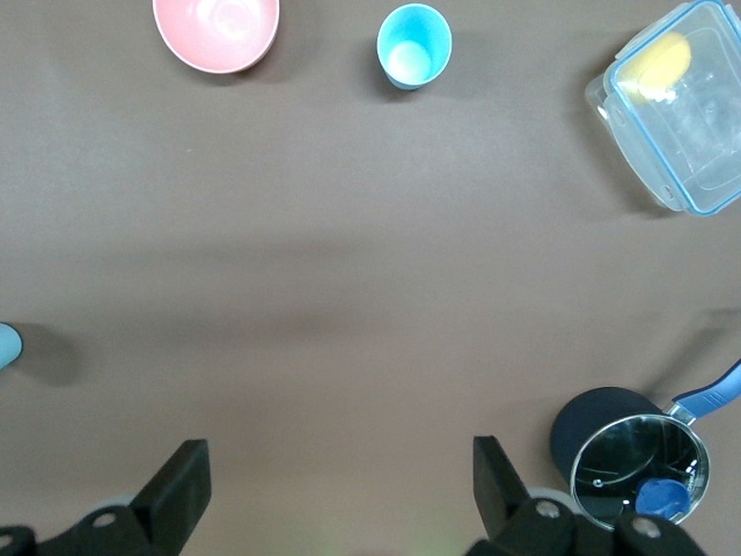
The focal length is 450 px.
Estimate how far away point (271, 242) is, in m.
0.581
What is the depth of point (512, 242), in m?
0.578
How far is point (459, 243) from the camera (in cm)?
57.9
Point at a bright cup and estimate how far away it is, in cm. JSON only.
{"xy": [415, 39], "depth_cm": 51.8}
